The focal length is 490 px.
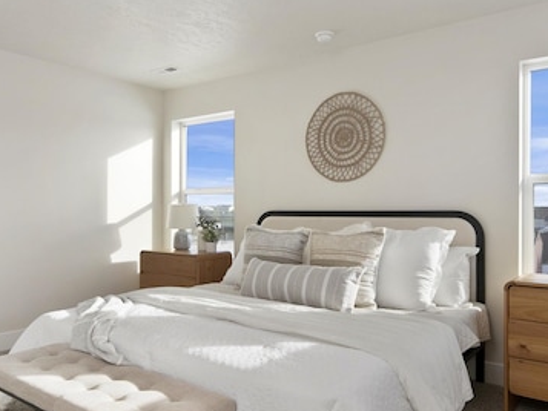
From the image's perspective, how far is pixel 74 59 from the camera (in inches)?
166

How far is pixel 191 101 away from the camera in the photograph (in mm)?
5126

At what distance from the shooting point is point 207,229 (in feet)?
15.6

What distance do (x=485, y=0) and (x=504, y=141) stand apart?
90cm

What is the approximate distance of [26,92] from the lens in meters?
4.17

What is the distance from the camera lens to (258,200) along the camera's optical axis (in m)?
4.58

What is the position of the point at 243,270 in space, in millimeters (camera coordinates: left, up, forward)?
(229, -485, 3619)

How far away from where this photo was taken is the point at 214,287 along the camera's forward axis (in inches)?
141

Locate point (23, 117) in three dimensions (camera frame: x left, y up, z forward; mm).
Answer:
(2145, 754, 4151)

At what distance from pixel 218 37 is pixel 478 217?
2273 mm

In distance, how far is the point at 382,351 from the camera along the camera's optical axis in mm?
2003

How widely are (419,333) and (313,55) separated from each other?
261 cm

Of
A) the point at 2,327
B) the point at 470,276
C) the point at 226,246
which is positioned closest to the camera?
the point at 470,276

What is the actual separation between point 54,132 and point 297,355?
3.42m

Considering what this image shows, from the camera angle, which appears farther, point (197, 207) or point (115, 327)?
point (197, 207)

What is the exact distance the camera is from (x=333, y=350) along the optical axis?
6.47 feet

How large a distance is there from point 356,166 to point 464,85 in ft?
3.21

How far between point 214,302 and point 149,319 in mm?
476

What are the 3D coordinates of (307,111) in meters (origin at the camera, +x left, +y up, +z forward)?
(-0.29, 0.81, 4.24)

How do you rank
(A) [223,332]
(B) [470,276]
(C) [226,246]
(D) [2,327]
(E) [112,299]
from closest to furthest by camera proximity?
(A) [223,332] → (E) [112,299] → (B) [470,276] → (D) [2,327] → (C) [226,246]

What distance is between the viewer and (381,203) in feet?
12.5

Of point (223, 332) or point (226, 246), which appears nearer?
point (223, 332)

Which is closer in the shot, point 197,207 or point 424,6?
point 424,6
